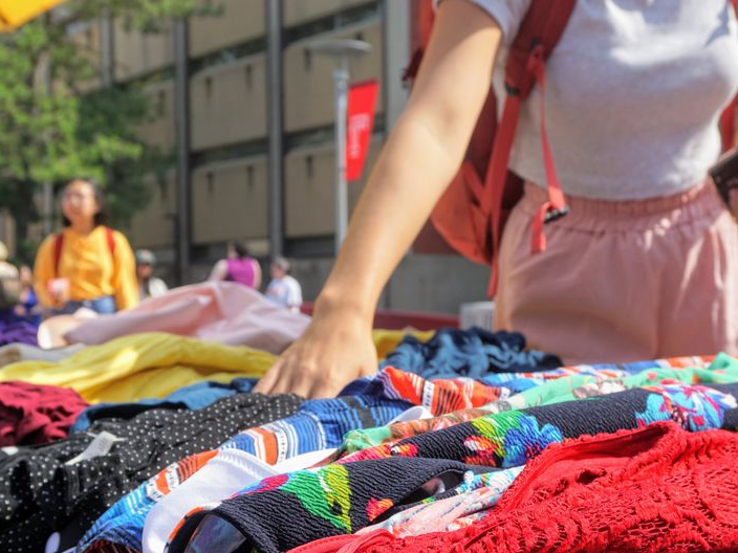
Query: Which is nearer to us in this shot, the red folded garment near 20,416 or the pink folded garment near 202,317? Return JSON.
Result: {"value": "red folded garment"}
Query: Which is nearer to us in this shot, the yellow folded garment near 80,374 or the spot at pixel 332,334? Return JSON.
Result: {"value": "spot at pixel 332,334"}
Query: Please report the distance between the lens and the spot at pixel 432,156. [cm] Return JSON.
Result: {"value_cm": 198.4}
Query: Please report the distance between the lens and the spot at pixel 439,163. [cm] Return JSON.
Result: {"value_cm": 199.0}
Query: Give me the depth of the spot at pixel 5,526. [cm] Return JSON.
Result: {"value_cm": 173.8}
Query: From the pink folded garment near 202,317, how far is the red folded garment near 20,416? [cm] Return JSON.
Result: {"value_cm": 64.8}
